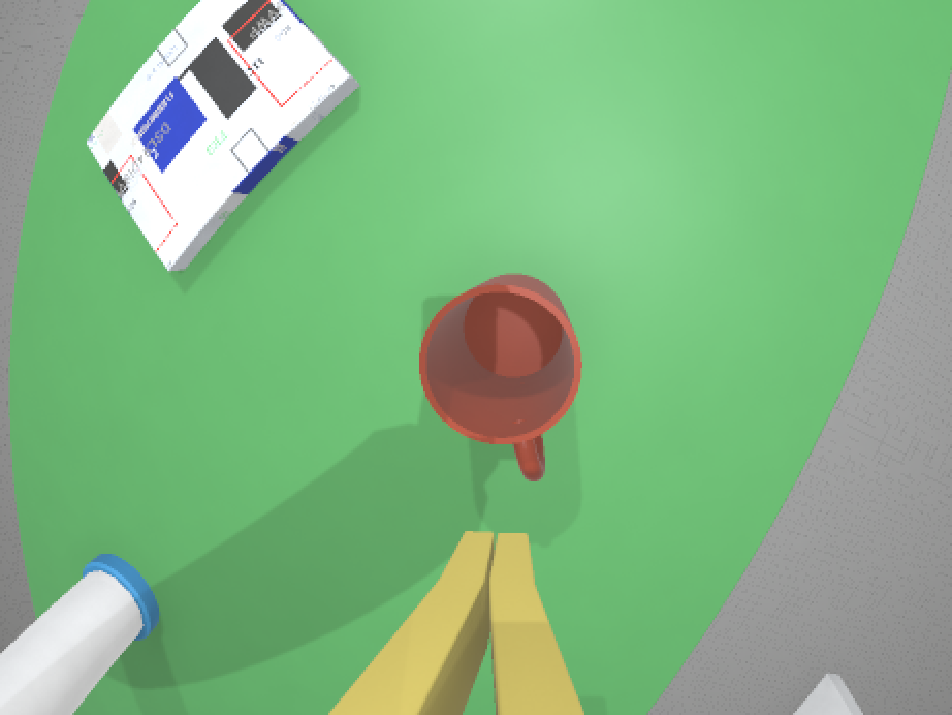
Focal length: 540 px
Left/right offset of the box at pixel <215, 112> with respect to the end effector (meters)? left 0.202 metres
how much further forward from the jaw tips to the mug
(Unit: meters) about 0.230 metres
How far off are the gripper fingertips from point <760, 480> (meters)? about 0.299 metres
